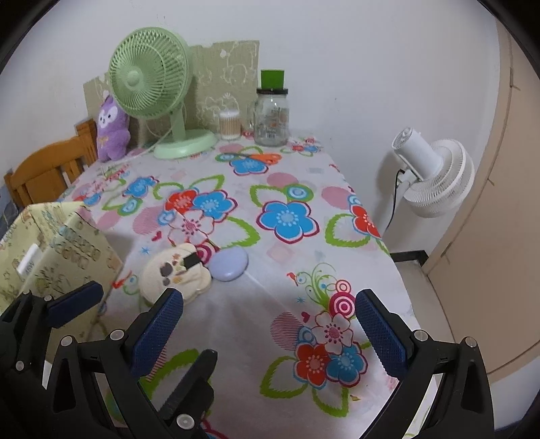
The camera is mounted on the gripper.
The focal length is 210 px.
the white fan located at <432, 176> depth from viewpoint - 45.2 cm
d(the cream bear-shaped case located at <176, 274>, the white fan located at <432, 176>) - 66.2 cm
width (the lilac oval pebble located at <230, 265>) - 4.3 cm
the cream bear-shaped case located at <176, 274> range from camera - 19.7 cm
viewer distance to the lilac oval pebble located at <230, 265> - 20.7 cm
